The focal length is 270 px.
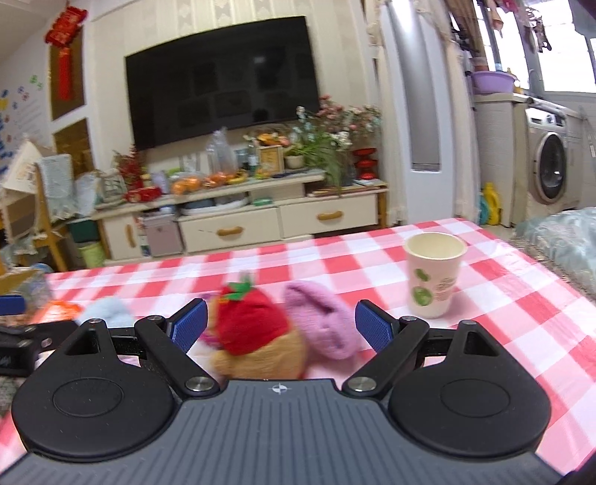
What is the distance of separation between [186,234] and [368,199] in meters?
0.93

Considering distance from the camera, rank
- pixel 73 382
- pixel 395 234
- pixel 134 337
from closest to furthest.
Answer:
pixel 73 382 < pixel 134 337 < pixel 395 234

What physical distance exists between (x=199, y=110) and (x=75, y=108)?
3.135 ft

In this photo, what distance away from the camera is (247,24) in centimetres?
121.0

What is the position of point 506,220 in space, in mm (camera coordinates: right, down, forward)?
(1345, -91, 1280)

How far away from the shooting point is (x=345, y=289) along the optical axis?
340 mm

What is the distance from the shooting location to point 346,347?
203 millimetres

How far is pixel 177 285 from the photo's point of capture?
0.41m

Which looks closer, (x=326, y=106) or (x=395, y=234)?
(x=395, y=234)

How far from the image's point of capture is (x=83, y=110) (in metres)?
1.33

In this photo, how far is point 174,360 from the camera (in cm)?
6.3

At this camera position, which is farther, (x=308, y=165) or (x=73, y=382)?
(x=308, y=165)

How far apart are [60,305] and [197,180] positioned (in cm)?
112.5

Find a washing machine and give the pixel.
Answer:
[551,172]

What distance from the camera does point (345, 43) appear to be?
4.308 feet

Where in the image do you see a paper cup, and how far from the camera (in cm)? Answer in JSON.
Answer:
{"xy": [434, 278], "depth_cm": 23.4}

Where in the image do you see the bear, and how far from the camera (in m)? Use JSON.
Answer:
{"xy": [253, 328], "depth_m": 0.189}

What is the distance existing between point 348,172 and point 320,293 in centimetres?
130.1

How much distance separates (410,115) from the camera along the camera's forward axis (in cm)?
113.5

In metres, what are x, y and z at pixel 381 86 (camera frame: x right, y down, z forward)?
(0.487, -0.743, 1.187)
